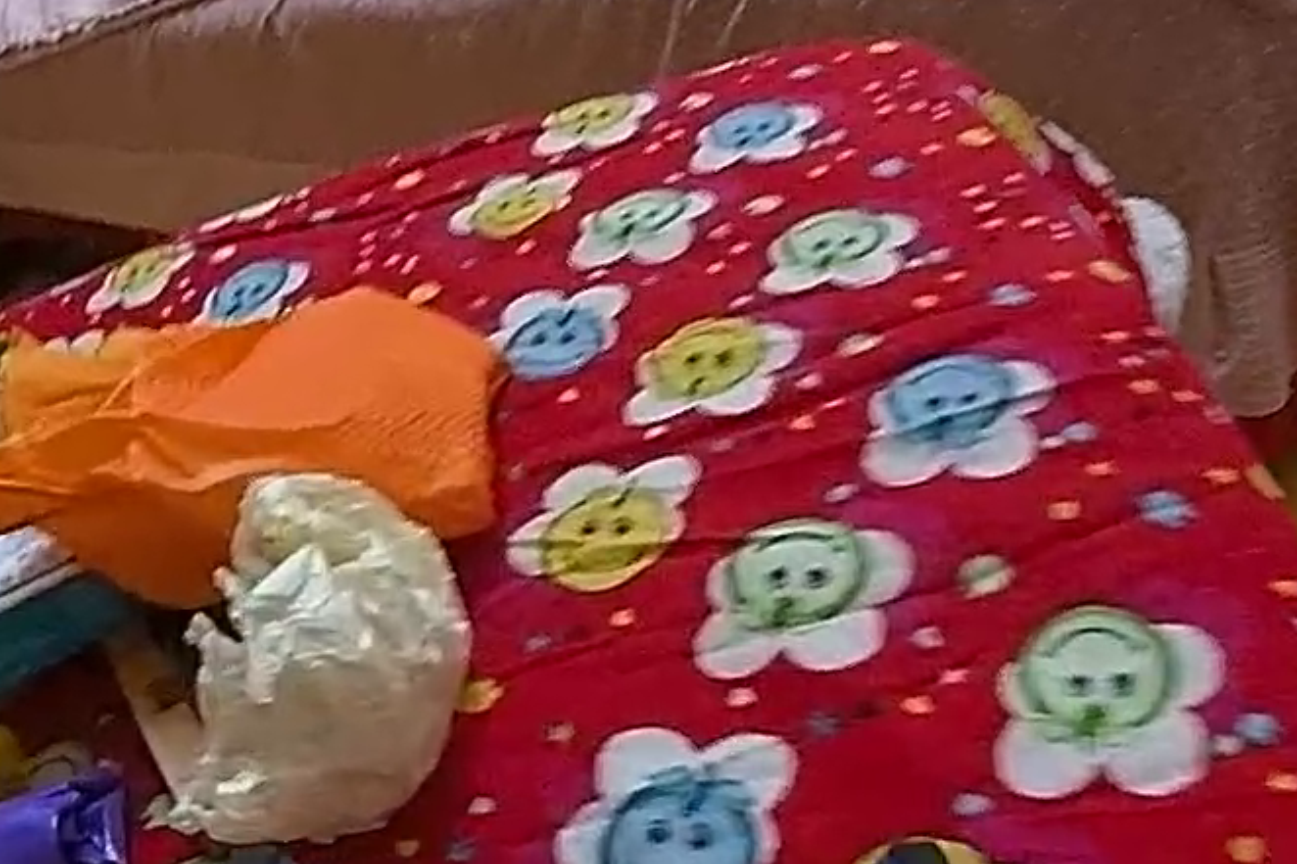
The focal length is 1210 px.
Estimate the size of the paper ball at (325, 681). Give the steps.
Real span ≈ 6.4 cm
Endpoints: (302, 841), (355, 480)
Apparent span = sqrt((355 - 302)^2 + (841 - 480)^2) = 365 px
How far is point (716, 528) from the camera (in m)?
0.235
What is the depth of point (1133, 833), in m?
0.165
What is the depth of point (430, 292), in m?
0.330
